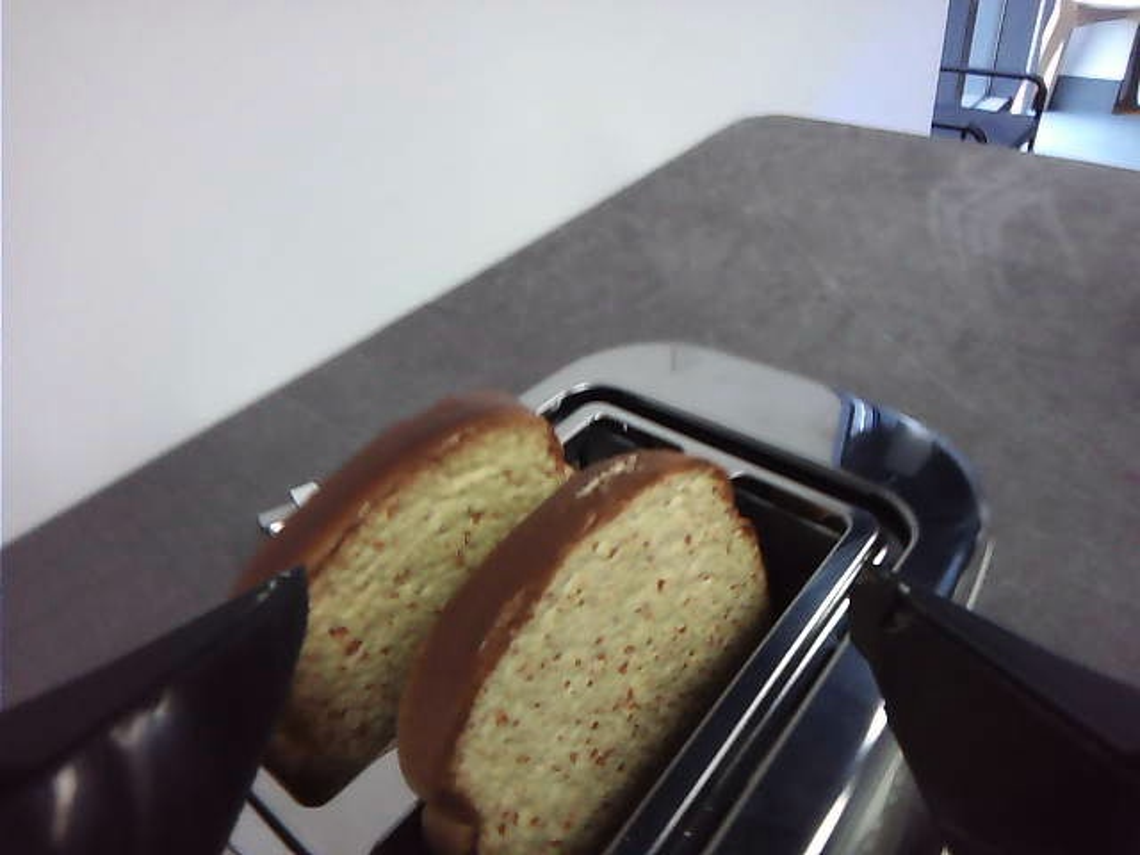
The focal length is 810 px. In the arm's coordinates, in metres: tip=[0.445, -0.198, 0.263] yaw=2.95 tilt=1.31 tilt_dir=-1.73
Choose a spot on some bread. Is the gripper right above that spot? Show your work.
Bread: at (567, 668)
Where the gripper would land: (626, 802)
Gap right in the image ≈ -0.008 m
Gap up in the image ≈ 0.017 m
Image right, in the arm's axes = (cos(yaw), sin(yaw)) = (cos(2.95), sin(2.95)) = (-0.982, 0.190)
Image up, in the arm's axes = (-sin(yaw), cos(yaw)) = (-0.190, -0.982)
Move = gap right × image right + gap up × image up = -0.008 × (-0.982, 0.190) + 0.017 × (-0.190, -0.982) = (0.005, -0.018) m
Goal = tip + move = (0.445, -0.198) + (0.005, -0.018) = (0.450, -0.216) m
Distance to move = √(0.005² + (-0.018)²) = 0.019 m
Lined up (within 0.02 m)? 0.019 < 0.02, so yes
